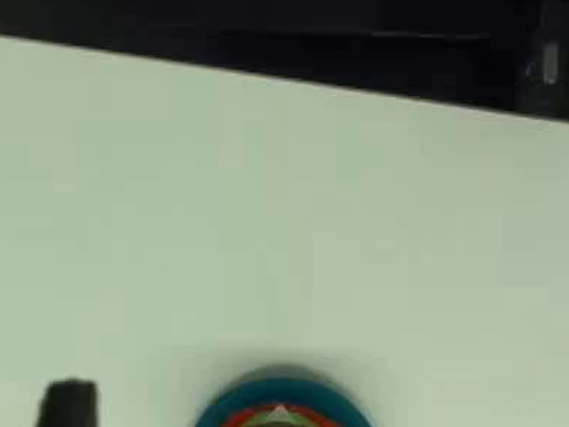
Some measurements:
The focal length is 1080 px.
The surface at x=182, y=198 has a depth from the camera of 21 in.
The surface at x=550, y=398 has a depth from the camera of 21 in.
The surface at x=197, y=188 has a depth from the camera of 21 in.
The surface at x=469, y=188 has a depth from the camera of 21 in.
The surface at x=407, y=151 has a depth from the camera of 21 in.
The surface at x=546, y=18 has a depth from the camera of 20 in.
